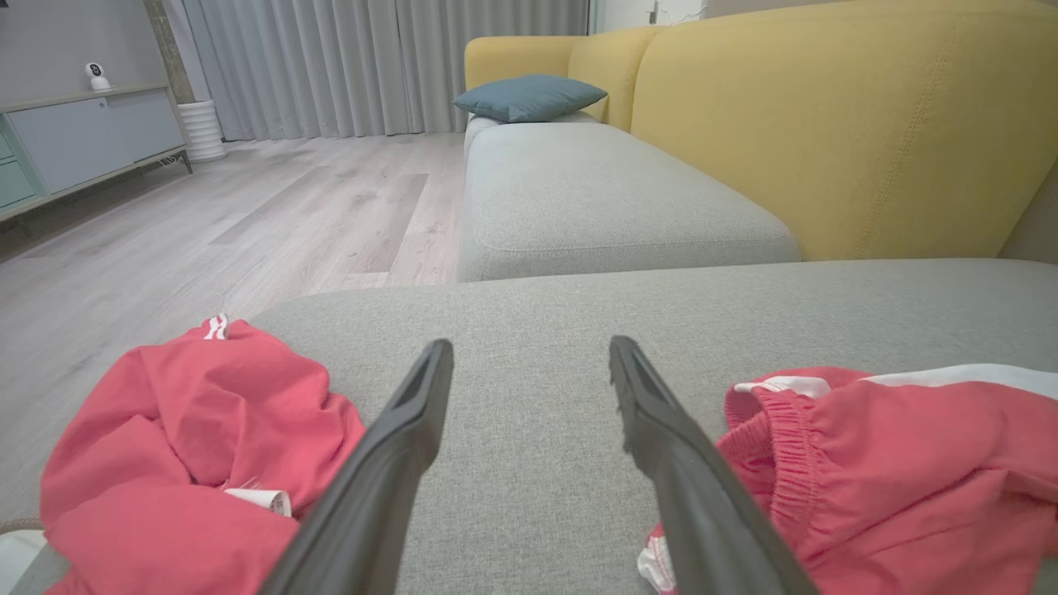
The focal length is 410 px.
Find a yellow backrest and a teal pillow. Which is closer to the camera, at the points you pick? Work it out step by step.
Yellow backrest: pixel (864, 110), depth ≈ 56.8 cm
Teal pillow: pixel (534, 97), depth ≈ 154.2 cm
Comparison: 56.8 < 154.2
Closer to the camera: yellow backrest
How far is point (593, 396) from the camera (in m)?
0.278
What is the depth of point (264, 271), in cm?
127.2
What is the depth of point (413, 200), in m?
1.879
